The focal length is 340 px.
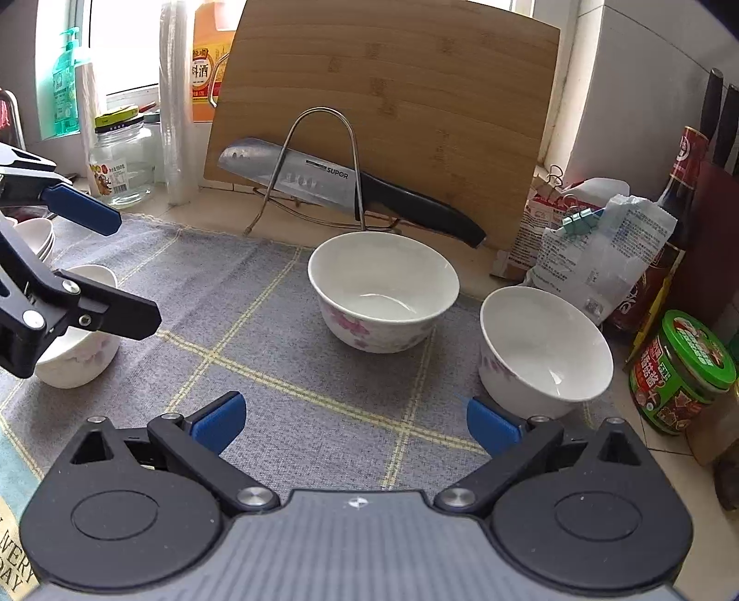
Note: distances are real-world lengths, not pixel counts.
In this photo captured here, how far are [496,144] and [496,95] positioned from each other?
0.169 feet

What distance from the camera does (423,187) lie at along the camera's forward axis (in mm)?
307

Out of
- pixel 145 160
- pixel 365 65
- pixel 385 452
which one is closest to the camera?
pixel 385 452

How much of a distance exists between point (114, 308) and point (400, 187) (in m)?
0.260

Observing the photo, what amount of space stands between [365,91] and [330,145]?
0.219ft

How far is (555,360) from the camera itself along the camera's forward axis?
0.247 metres

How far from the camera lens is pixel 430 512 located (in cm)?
4.9

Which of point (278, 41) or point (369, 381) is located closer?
point (369, 381)

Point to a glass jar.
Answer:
(123, 157)

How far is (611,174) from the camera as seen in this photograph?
29.3cm

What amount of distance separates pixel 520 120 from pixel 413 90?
0.106m

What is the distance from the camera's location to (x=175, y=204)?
1.400 feet

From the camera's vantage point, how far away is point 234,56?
29.7 centimetres

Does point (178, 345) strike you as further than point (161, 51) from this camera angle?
No

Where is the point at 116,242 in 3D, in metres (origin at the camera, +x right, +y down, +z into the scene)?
(-0.291, -0.091, 0.334)

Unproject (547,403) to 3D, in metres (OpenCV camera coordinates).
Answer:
(0.116, 0.053, 0.182)

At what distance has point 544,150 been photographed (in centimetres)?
39.1

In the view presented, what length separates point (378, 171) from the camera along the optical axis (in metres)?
0.312
